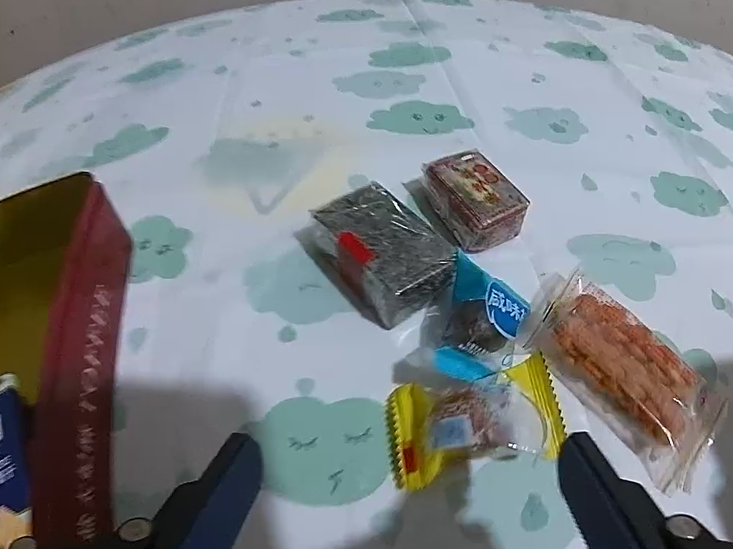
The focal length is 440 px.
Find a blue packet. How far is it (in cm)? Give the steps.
Position in the image: (487, 313)
Endpoints: (471, 381), (494, 277)
Apparent size = sqrt((494 - 471)**2 + (381 - 277)**2) = 107 px
Real size ~ 4.1 cm
Distance = focal length * real size / apparent size = 440 * 4.1 / 107 = 16.9 cm
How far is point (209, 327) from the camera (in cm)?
18.1
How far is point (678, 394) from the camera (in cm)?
16.0
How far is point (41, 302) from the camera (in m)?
0.18
